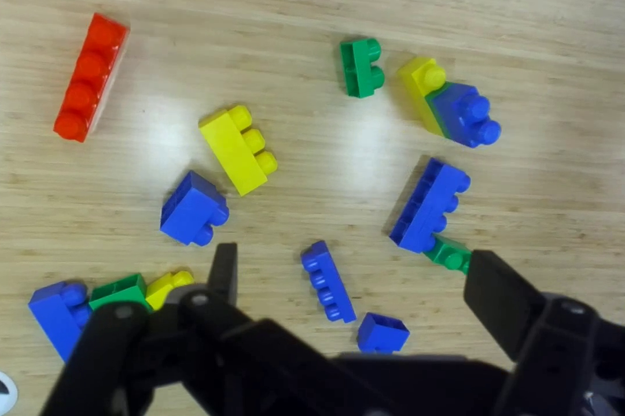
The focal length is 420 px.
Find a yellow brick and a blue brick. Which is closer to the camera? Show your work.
Yellow brick: at (236, 146), depth ≈ 48.4 cm
Blue brick: at (383, 331), depth ≈ 63.9 cm
Compare the depths: 48.4 < 63.9
Closer to the camera: yellow brick
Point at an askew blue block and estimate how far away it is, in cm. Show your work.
Pixel: (444, 181)
Opposite edges: (408, 249), (452, 167)
Apparent span = √((452 - 408)² + (249 - 167)²) = 93 px
Actual span ≈ 12.5 cm
Distance from the camera = focal length × actual span / apparent span = 420 × 12.5 / 93 = 56.5 cm
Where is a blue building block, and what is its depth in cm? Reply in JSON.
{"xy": [318, 264], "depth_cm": 56.9}
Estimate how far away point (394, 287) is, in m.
0.649
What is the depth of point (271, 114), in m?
0.508
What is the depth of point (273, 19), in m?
0.469
